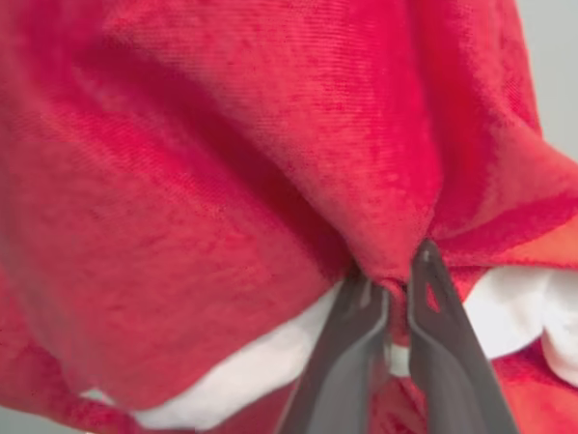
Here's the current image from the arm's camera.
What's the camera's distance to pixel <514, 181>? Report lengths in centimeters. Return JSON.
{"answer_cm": 9.1}
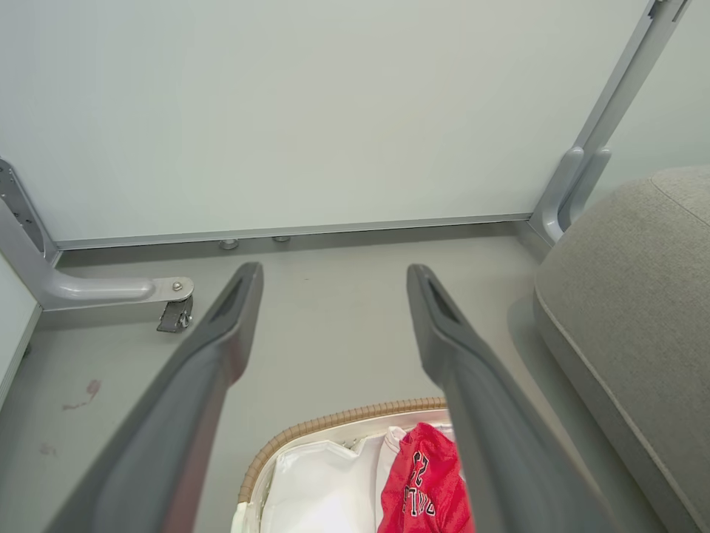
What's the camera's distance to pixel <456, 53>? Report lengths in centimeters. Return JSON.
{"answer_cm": 52.5}
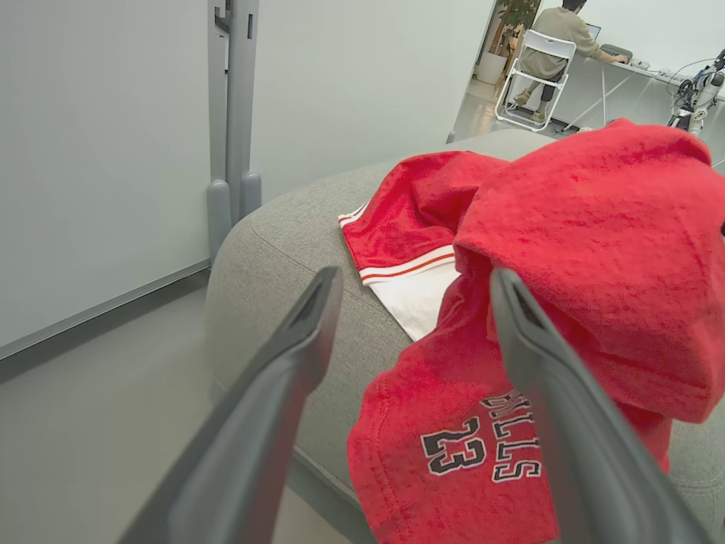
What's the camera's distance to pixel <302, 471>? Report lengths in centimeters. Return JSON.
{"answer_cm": 53.5}
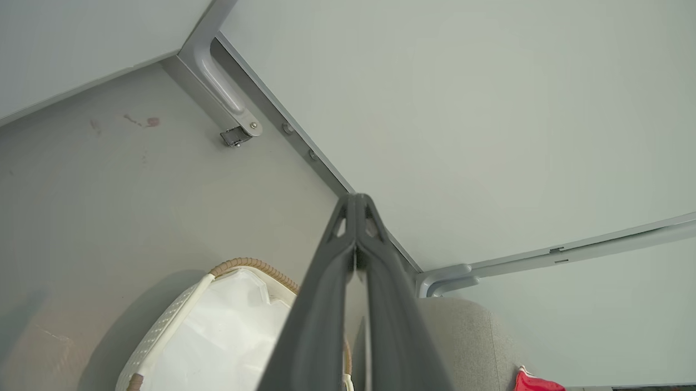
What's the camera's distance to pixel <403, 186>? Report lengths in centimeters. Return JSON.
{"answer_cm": 73.3}
